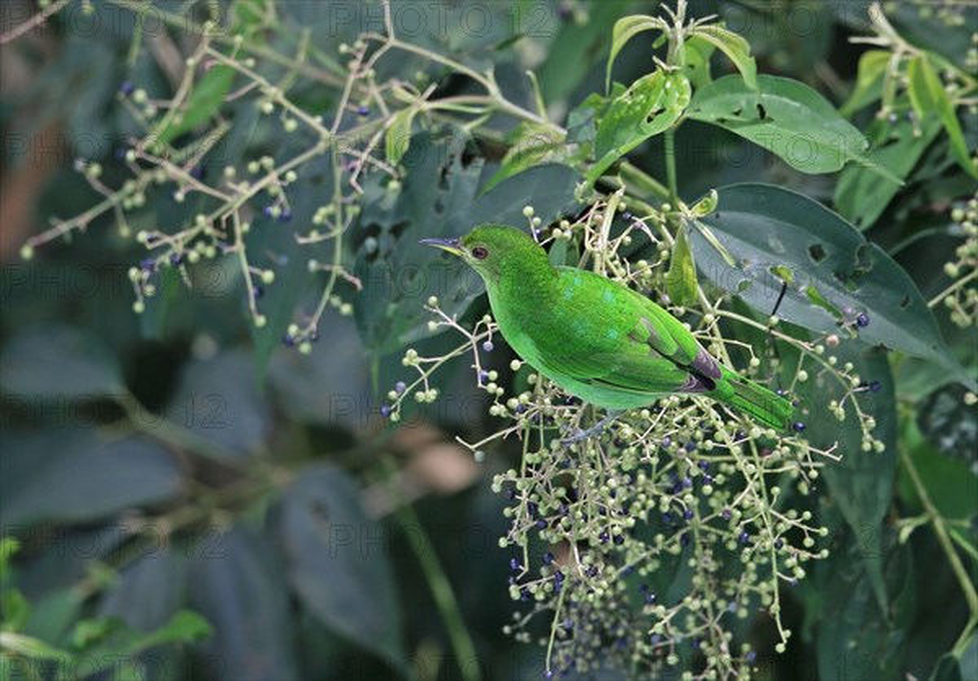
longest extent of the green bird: 125 millimetres
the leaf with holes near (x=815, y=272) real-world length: 101 millimetres
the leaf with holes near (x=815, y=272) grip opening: 36 millimetres
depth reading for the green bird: 617 millimetres
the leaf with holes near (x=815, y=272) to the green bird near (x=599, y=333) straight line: 95 millimetres
